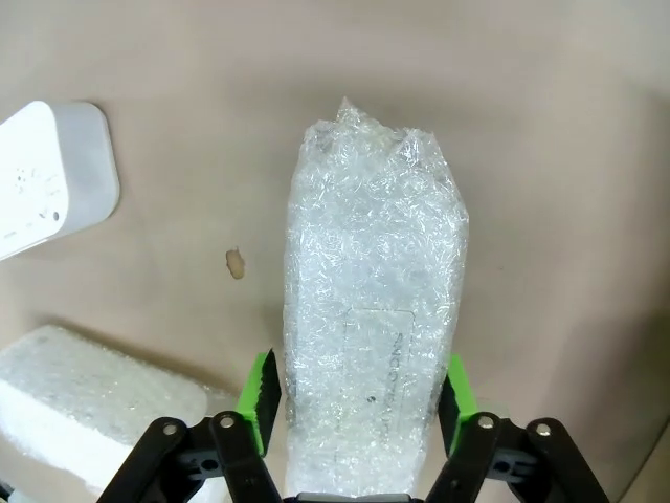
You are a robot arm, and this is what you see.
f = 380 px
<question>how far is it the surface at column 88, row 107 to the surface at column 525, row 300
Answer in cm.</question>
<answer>Approximately 25.7 centimeters</answer>
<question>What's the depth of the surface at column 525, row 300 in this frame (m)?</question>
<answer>Approximately 0.187 meters</answer>
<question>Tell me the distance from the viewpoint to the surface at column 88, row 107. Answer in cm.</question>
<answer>Approximately 16.1 centimeters</answer>
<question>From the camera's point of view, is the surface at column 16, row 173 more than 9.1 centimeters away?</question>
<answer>Yes</answer>
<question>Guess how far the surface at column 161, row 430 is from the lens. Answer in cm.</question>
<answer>Approximately 9.2 centimeters</answer>
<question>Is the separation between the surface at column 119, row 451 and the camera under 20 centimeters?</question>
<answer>Yes</answer>
